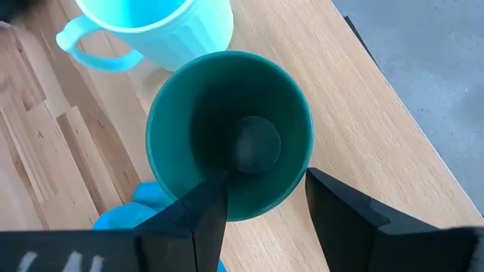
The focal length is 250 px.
Q1. I need the approach-axis distance from the fingertips to the teal cloth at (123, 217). Round it.
A1. 19 cm

Q2. how far is the teal cloth off the gripper centerline, left or right? Round it.
A2. left by 19 cm

Q3. Estimate the sideways and vertical offset of the handle at (81, 26) from the gripper's line of sight. Round it.
A3. left by 12 cm and up by 7 cm

Q4. Going 9 cm along the direction the fingers point: short of the dark green cup still?
A4. nope

Q5. how far the mug at (174, 30) from gripper fingers
Round it.
A5. 10 cm

